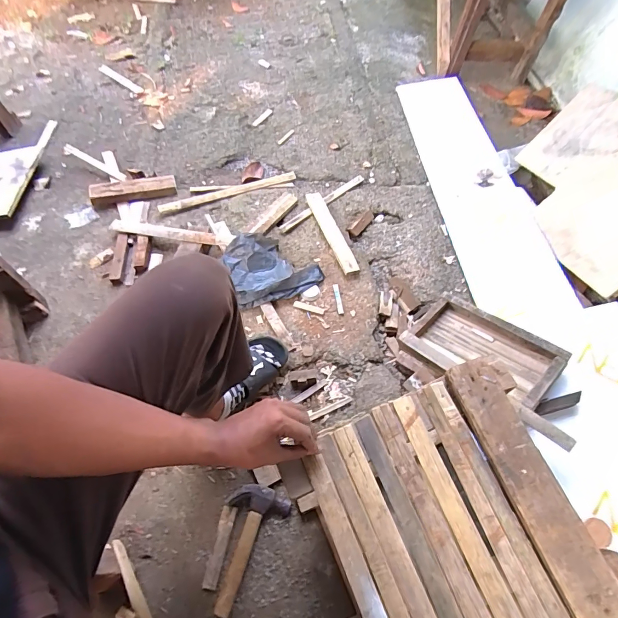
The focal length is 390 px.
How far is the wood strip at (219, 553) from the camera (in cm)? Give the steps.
Edges: (230, 506), (207, 590)
Physical span ≈ 16.7 cm
Span in pixels = √((230 - 207)² + (590 - 506)²) = 87 px
Depth = focal length · physical span / span in pixels = 390 · 16.7 / 87 = 74.9 cm
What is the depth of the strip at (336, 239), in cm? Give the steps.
Edges: (311, 193), (354, 274)
Physical span ≈ 27.1 cm
Span in pixels = √((354 - 311)² + (274 - 193)²) = 92 px
Depth = focal length · physical span / span in pixels = 390 · 27.1 / 92 = 114.9 cm
